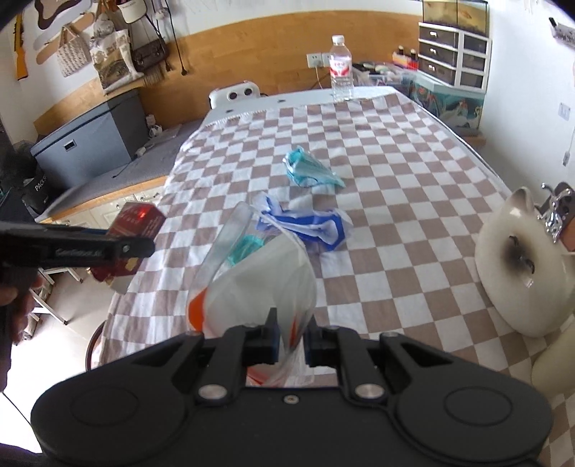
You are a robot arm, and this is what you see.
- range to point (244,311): 0.121 meters
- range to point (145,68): 1.045 meters
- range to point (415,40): 1.090 meters
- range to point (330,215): 0.299 meters
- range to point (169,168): 1.038 meters
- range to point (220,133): 0.646 meters
